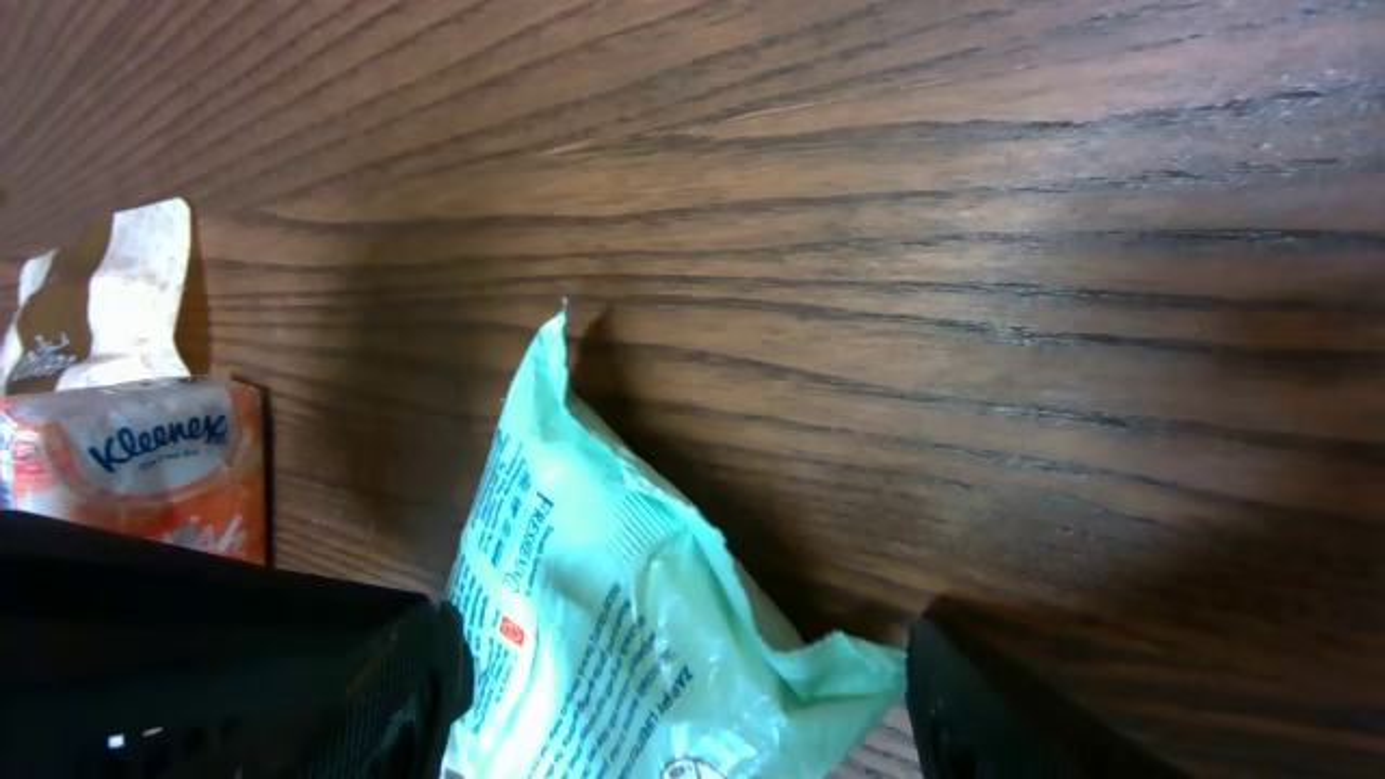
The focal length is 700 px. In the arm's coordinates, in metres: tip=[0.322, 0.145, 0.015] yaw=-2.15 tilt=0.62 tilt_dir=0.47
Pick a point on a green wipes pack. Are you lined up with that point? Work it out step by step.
Green wipes pack: at (652, 678)
Spot straight below the gripper: (688, 641)
Error right in the picture ≈ -0.005 m
Error up in the picture ≈ -0.007 m
Picture right, in the arm's axes = (cos(yaw), sin(yaw)) = (cos(-2.15), sin(-2.15)) = (-0.547, -0.837)
Picture up, in the arm's axes = (-sin(yaw), cos(yaw)) = (0.837, -0.547)
Move = error right × picture right + error up × picture up = -0.005 × (-0.547, -0.837) + (-0.007) × (0.837, -0.547) = (-0.003, 0.008) m
Goal = tip + move = (0.322, 0.145) + (-0.003, 0.008) = (0.319, 0.153) m
Length of the move = √((-0.003)² + 0.008²) = 0.009 m
Lined up (within 0.02 m)? 0.009 < 0.02, so yes
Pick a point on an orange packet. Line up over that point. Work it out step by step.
Orange packet: at (133, 457)
Spot straight below the gripper: (688, 641)
Error right in the picture ≈ -0.159 m
Error up in the picture ≈ 0.006 m
Picture right, in the arm's axes = (cos(yaw), sin(yaw)) = (cos(-2.15), sin(-2.15)) = (-0.547, -0.837)
Picture up, in the arm's axes = (-sin(yaw), cos(yaw)) = (0.837, -0.547)
Move = error right × picture right + error up × picture up = -0.159 × (-0.547, -0.837) + 0.006 × (0.837, -0.547) = (0.092, 0.130) m
Goal = tip + move = (0.322, 0.145) + (0.092, 0.130) = (0.414, 0.275) m
Length of the move = √(0.092² + 0.130²) = 0.159 m
Already lined up (within 0.02 m)? 0.159 ≥ 0.02, so no
